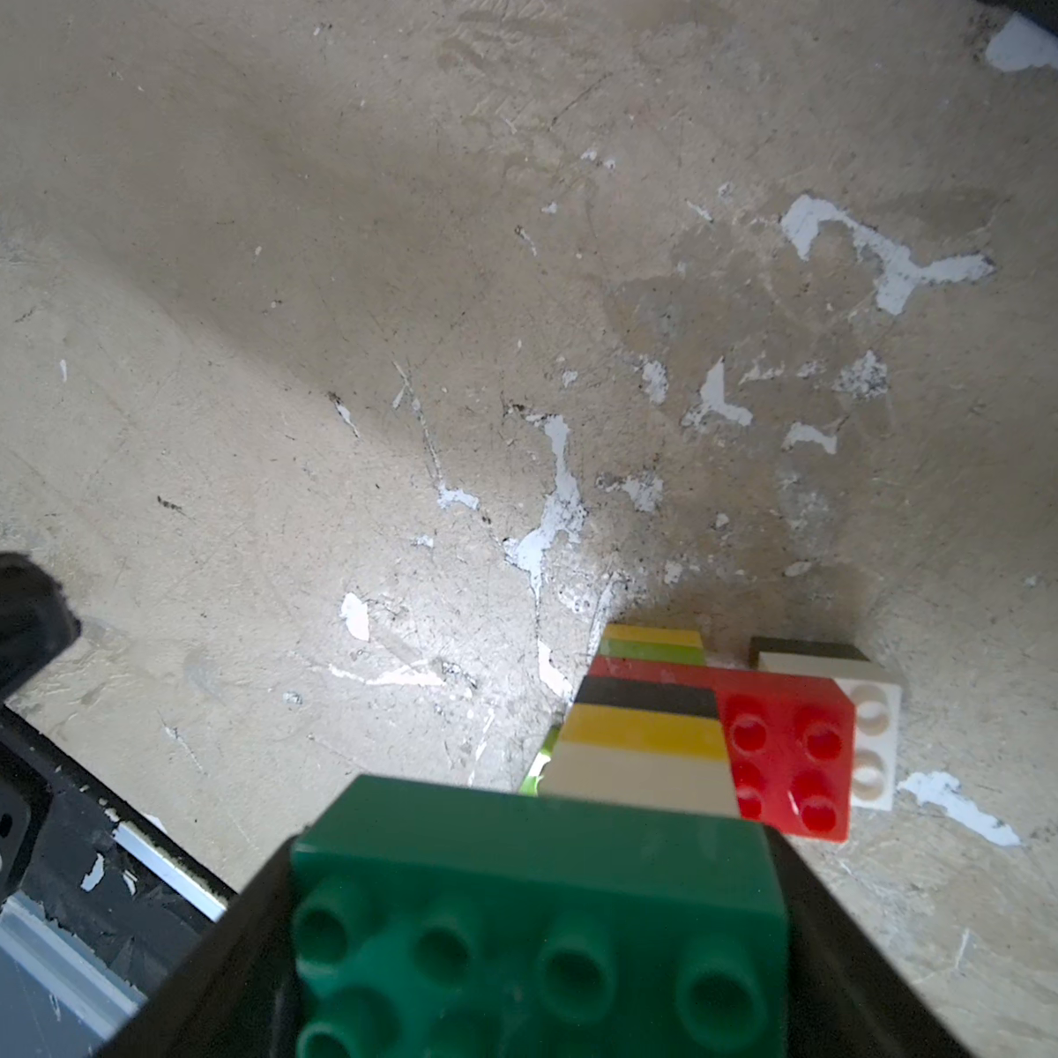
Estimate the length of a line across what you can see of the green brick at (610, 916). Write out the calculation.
Actual size ≈ 6.2 cm
Opposite edges: (294, 916), (786, 916)
Size in the image = 786 - 294 = 492 px
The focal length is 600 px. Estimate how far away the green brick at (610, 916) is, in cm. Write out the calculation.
Distance = focal length * actual size / size in the image = 600 * 6.2 / 492 = 7.6 cm
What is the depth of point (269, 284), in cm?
22.9
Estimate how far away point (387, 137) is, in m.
0.21
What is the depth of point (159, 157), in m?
0.24
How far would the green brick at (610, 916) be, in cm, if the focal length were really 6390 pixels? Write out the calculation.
Distance = focal length * actual size / size in the image = 6390 * 6.2 / 492 = 80.5 cm
